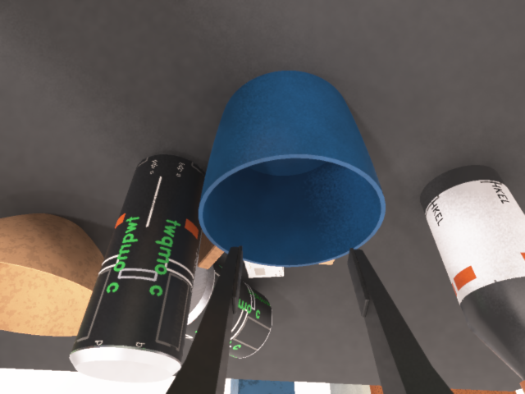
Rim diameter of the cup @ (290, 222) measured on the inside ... 89 mm
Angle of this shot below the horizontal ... 40 deg
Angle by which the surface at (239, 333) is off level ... 41 deg
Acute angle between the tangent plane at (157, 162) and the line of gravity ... 0 deg
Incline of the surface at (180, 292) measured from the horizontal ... 90 deg
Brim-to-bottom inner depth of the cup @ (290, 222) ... 71 mm
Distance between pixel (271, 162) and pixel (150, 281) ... 113 mm
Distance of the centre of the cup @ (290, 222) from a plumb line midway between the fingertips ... 15 mm
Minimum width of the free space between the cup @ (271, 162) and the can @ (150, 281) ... 20 mm
